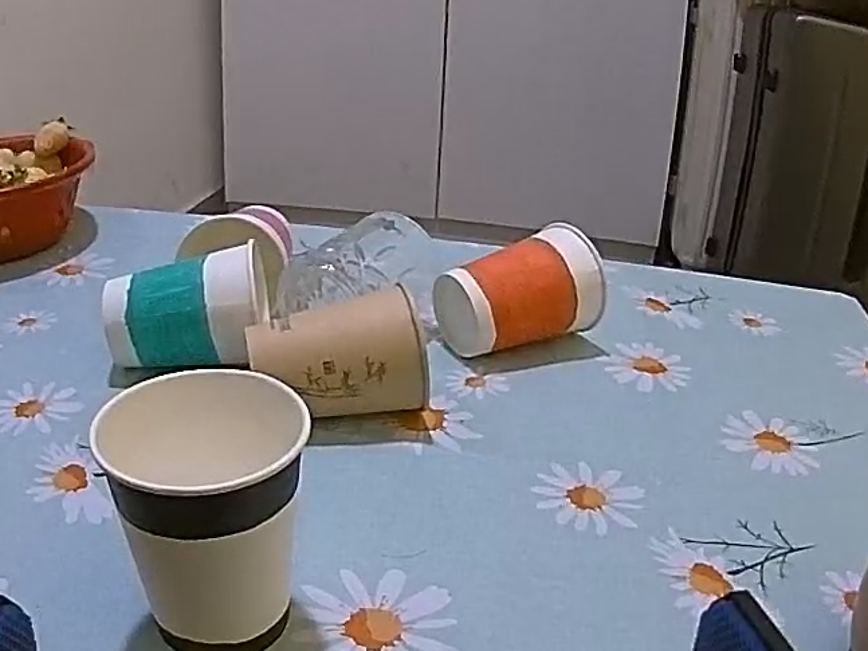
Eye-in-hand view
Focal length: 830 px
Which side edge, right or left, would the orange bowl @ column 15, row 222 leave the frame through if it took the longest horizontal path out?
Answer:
Right.
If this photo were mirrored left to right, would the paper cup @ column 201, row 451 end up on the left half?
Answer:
No.
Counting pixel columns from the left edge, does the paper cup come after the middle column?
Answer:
No.
